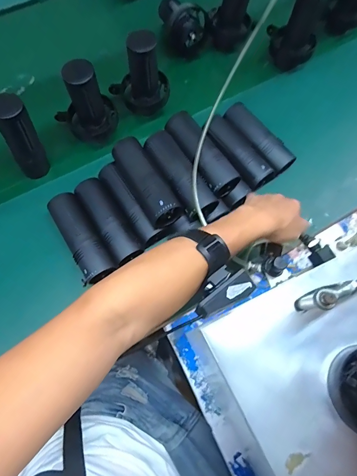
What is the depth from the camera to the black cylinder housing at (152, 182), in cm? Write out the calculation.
Edge pixels: (118, 141), (172, 223)
Physical size across the line of sight ≈ 16.7 cm
Size in pixels = √((172 - 118)² + (223 - 141)²) = 98 px
Focal length ≈ 310 px
Depth = focal length × physical size / size in pixels = 310 × 16.7 / 98 = 52.8 cm
